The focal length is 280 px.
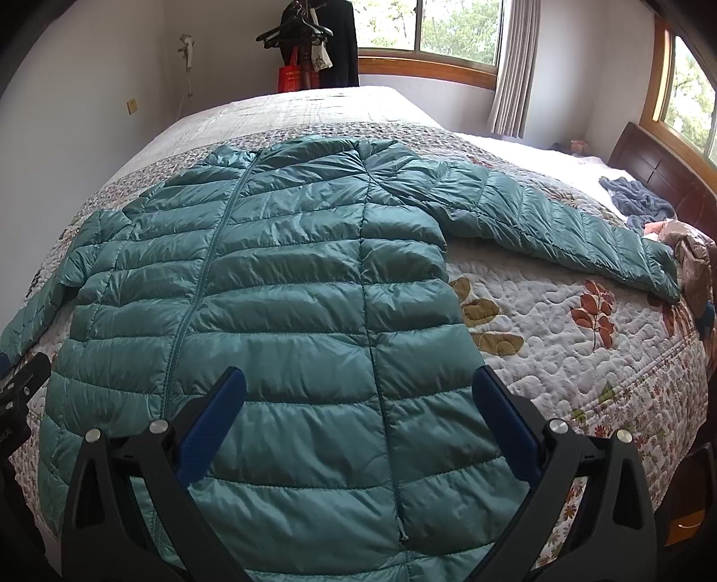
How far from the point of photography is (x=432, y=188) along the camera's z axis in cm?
28.6

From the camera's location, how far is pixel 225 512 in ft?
0.348

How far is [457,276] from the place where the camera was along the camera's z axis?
0.244 m

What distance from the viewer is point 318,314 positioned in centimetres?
19.1

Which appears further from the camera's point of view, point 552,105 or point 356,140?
point 552,105

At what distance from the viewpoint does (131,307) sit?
19.8 centimetres

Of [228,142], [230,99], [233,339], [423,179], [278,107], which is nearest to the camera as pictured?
[233,339]

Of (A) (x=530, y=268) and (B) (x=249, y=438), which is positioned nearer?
(B) (x=249, y=438)

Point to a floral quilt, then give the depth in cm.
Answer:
[559, 340], 19.4 cm

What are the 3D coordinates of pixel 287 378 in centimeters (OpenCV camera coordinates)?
(-4.5, 5.2, 16.2)

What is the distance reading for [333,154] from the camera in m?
0.339

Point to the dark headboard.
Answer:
(659, 170)

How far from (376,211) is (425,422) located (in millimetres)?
193

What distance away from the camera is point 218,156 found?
1.233 feet

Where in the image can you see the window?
(448,27)

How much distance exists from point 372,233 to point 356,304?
0.253 feet

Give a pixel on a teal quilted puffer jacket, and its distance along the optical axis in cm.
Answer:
(278,286), 20.7 cm

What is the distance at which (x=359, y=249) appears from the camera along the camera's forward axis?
23.0 centimetres

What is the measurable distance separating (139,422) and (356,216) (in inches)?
10.19

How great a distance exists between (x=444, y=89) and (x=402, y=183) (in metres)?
1.937

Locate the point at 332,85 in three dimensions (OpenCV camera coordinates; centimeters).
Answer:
(-16.4, -126.3, 132.1)
